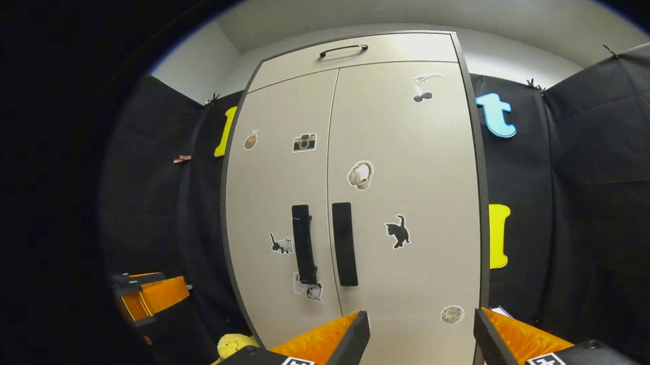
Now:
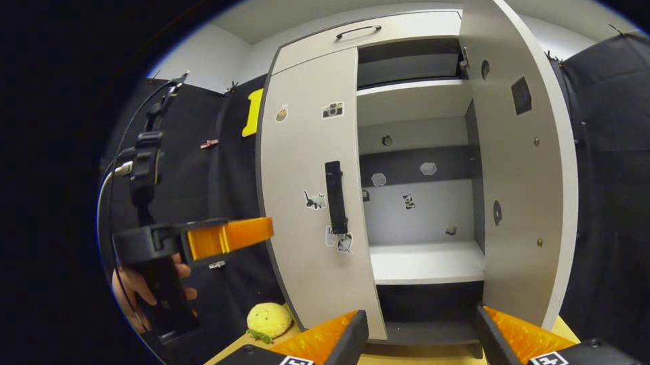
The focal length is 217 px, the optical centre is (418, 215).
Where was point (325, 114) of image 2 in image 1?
[296, 147]
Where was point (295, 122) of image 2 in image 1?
[264, 152]
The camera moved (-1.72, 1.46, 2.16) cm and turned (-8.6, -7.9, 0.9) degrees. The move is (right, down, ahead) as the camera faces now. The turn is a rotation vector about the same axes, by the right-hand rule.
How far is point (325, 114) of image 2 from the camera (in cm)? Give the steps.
Same point in image 1: (296, 147)
Lens distortion: too large to triangulate
Depth by eye ~ 30.1 cm
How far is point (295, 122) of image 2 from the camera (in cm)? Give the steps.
Same point in image 1: (264, 152)
Lens distortion: too large to triangulate
Depth by eye ~ 30.4 cm
